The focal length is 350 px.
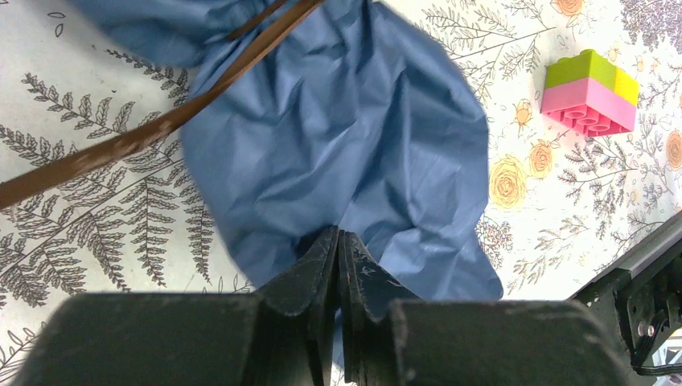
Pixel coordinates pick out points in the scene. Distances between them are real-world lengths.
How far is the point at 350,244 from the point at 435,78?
9.9 centimetres

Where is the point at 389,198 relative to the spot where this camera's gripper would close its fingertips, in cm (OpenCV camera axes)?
(2.2, -1.8, 0.1)

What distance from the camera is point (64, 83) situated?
0.425ft

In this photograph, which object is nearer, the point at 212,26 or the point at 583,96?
the point at 212,26

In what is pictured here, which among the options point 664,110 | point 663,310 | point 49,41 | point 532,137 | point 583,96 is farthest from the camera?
point 664,110

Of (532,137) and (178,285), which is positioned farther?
(532,137)

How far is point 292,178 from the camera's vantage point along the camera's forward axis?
13.5cm

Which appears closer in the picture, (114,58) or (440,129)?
(114,58)

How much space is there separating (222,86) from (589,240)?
305mm

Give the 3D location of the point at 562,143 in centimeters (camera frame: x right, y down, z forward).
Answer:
(17.2, -4.2, 26.8)

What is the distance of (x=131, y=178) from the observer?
0.457 ft

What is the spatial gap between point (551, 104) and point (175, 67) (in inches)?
9.71

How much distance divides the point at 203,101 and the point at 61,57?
0.055 metres

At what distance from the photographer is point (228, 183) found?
129mm

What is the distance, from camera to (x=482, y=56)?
22.8 cm

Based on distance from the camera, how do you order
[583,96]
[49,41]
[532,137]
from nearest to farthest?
[49,41] → [583,96] → [532,137]

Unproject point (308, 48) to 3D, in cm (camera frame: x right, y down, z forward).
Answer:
(-1.5, -6.6, 15.3)

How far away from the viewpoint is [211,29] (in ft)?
0.444

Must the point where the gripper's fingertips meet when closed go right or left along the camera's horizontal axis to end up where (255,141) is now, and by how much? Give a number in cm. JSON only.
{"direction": "left", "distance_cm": 3.2}

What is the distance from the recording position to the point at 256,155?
0.133 meters

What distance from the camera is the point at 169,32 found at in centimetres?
13.4

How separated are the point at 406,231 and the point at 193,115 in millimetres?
100

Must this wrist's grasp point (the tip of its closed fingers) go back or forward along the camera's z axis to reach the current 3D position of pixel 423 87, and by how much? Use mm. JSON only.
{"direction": "forward", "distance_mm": 21}

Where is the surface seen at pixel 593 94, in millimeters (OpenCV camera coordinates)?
(170, -69, 232)

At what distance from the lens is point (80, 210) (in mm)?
132

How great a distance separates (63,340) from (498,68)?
0.263m

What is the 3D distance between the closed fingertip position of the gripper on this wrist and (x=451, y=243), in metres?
0.058
